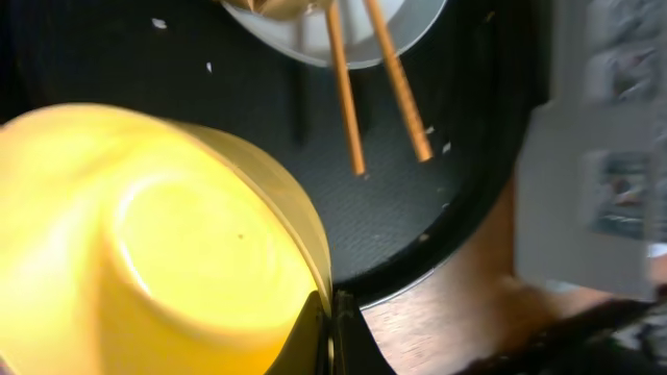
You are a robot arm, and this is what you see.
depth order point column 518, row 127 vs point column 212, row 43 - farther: point column 518, row 127
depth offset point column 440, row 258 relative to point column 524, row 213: -4.1cm
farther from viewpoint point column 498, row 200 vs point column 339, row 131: point column 498, row 200
